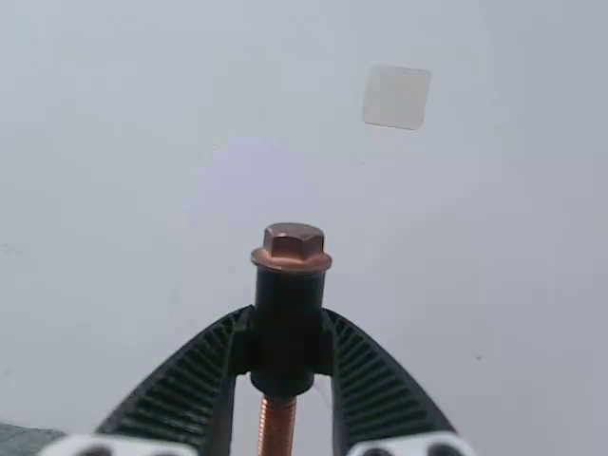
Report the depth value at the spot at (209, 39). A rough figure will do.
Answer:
42 centimetres.
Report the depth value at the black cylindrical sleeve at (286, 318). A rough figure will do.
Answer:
11 centimetres.
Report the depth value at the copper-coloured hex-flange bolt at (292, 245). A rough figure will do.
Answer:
11 centimetres.
